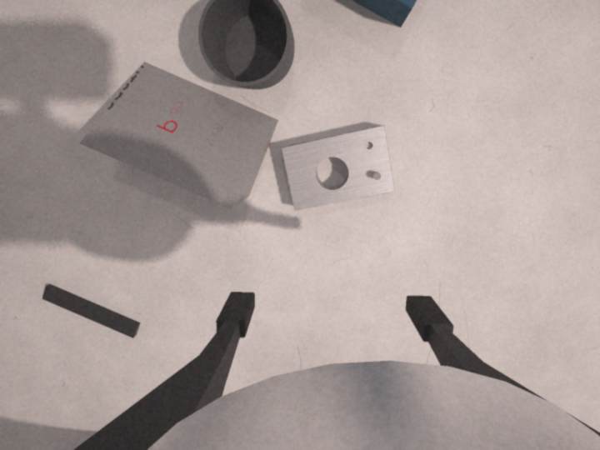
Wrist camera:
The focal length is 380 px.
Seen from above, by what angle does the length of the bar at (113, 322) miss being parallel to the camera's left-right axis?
23 degrees
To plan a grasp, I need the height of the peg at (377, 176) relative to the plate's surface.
6mm
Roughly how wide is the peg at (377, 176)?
4mm
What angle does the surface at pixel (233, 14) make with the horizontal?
85 degrees
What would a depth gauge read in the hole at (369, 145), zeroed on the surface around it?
4mm
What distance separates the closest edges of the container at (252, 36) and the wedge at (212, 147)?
11mm
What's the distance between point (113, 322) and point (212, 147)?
156mm
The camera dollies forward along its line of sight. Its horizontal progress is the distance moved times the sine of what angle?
15 degrees
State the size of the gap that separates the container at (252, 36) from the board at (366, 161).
35mm
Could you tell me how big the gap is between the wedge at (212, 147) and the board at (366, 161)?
9mm
